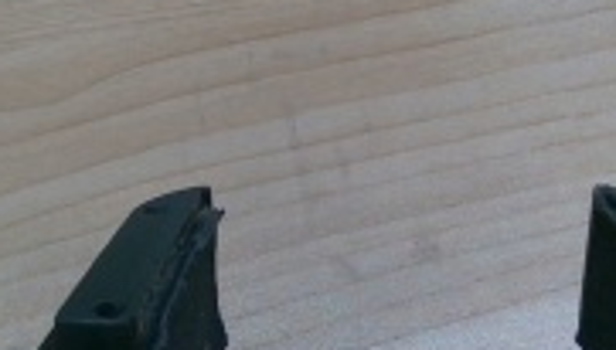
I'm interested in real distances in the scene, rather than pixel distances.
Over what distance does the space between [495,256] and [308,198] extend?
3.9 cm

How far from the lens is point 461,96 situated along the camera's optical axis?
0.16 m

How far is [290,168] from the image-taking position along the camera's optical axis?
0.16 m

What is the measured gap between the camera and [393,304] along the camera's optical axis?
140 mm

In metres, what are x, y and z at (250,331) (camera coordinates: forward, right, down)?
(0.138, -0.011, 0.029)

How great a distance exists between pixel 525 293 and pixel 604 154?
3.8cm

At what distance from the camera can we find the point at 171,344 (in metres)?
0.08

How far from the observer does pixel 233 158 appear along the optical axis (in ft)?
0.52

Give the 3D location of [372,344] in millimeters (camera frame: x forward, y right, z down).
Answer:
(136, 12, 32)

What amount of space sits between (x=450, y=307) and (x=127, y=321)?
0.278ft

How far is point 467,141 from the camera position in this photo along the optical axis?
15.8cm

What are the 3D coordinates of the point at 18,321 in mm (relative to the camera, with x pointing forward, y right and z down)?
(140, -55, 28)

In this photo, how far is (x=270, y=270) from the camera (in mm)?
144

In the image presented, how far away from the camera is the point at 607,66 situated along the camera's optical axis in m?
0.17

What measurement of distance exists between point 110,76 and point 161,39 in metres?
0.01

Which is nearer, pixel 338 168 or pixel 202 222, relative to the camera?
pixel 202 222

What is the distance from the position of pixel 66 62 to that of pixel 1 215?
40mm

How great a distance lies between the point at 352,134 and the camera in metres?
0.16
